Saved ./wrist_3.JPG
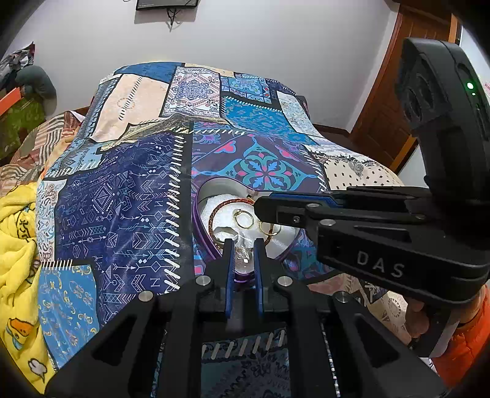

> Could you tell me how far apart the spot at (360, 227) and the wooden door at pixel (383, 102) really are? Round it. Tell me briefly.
It's about 2.18m.
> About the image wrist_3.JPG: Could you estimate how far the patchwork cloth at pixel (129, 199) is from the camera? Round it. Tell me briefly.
0.17m from the camera.
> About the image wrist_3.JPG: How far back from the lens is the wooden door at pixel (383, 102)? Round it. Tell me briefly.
Maybe 1.39m.
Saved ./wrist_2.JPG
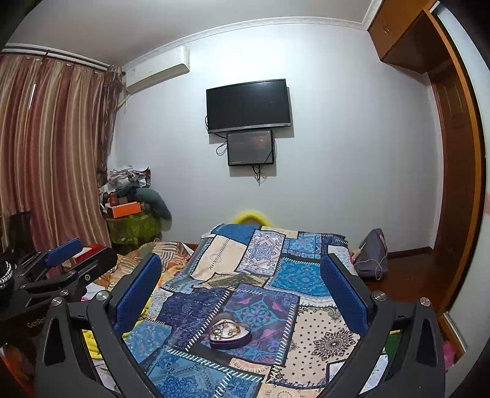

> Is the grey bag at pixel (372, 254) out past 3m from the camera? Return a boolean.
False
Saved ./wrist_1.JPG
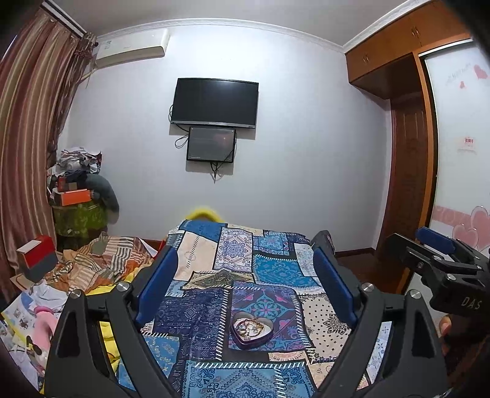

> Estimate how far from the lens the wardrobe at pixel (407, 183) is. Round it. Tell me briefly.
Around 1.52m.
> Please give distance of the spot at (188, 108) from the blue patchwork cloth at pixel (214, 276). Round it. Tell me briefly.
1.36m or so.
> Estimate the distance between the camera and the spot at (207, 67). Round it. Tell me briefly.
I'd say 1.44m.
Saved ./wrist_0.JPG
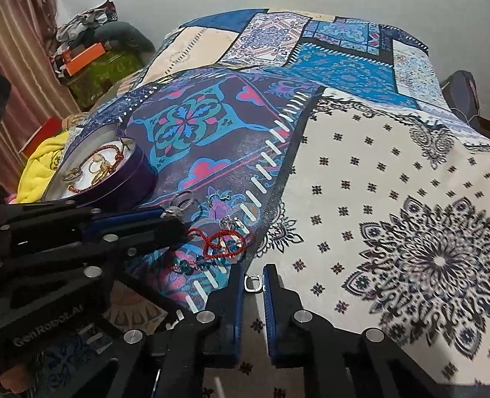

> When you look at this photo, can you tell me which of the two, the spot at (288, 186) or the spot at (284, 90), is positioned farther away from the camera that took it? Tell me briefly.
That would be the spot at (284, 90).
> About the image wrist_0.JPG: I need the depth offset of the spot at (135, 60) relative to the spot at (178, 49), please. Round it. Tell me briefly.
The spot at (135, 60) is 0.88m farther back.
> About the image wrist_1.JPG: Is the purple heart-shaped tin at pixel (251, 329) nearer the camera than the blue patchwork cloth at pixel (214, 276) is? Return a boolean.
True
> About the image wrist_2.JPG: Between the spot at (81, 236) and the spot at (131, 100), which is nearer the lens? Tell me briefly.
The spot at (81, 236), I think.
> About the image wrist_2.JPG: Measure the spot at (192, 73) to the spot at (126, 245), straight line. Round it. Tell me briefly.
My estimate is 1.90m.
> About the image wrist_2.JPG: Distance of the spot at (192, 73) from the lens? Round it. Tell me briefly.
Close to 1.60m.
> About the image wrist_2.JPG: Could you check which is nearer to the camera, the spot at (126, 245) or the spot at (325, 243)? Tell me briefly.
the spot at (325, 243)
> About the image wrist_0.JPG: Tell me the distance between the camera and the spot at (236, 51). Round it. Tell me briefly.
0.49m.
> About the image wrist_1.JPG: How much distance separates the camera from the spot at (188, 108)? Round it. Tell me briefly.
The camera is 1.43m from the spot at (188, 108).
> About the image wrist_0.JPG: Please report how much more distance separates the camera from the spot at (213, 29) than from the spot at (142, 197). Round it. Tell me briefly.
Roughly 0.36m.
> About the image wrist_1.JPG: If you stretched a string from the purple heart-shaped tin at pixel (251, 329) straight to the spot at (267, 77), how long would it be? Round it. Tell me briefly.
Roughly 1.88m.
